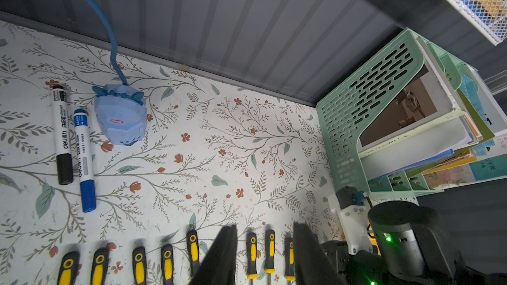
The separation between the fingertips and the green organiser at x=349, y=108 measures 440 millimeters.
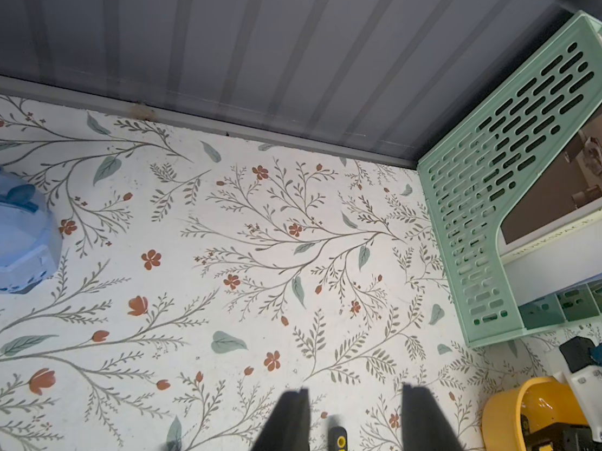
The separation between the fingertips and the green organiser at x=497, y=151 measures 393 millimeters.
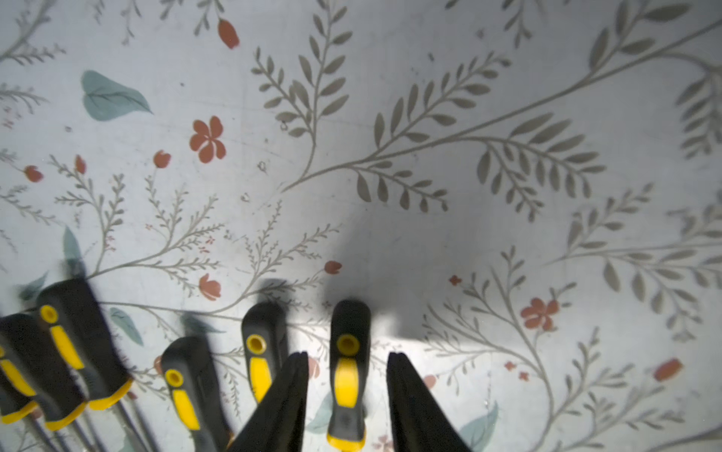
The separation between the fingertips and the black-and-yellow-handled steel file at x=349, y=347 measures 8 millimeters.
